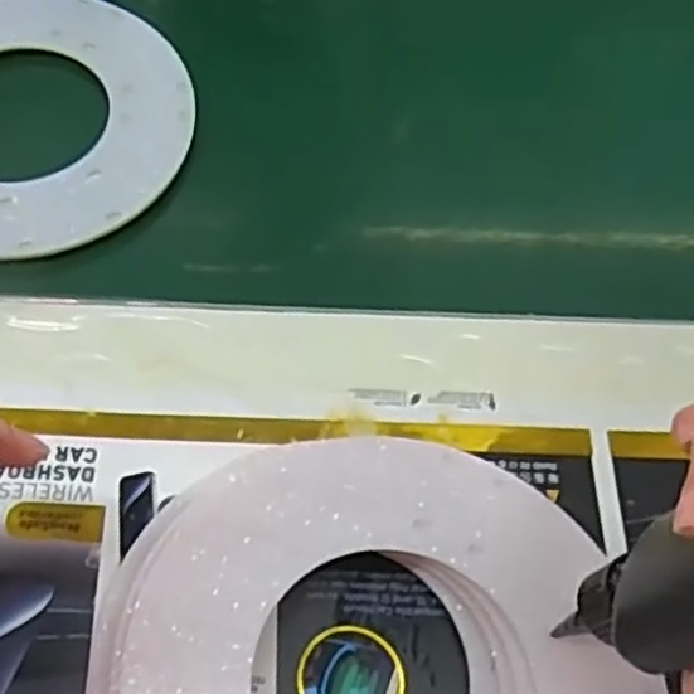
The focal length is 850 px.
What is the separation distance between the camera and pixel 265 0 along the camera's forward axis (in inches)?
21.44

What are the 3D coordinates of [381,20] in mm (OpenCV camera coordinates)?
(19, -198, 542)

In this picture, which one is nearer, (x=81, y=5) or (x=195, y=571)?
(x=195, y=571)

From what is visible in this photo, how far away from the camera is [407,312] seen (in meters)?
0.45

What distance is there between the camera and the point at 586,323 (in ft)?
1.45

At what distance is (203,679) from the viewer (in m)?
0.30

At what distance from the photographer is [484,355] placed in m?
0.43

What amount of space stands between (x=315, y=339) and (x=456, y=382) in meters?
0.07

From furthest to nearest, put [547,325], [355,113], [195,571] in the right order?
[355,113] > [547,325] > [195,571]

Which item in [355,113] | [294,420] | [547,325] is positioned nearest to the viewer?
[294,420]

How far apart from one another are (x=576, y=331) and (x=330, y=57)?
219 mm

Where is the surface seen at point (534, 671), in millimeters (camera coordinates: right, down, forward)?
(69, 120, 318)

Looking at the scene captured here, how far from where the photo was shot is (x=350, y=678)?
344 mm

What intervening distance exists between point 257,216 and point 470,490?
19.6cm

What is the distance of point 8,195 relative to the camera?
0.43m

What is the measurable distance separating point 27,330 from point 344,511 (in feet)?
0.60

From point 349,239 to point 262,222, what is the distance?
0.05 metres

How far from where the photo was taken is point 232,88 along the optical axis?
0.50 metres

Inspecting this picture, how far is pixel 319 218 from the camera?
466mm

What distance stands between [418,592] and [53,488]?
6.57 inches

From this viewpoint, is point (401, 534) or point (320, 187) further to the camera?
point (320, 187)

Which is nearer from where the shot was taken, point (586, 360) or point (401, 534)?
point (401, 534)

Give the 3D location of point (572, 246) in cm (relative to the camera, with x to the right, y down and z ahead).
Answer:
(11.7, -5.2, 47.5)
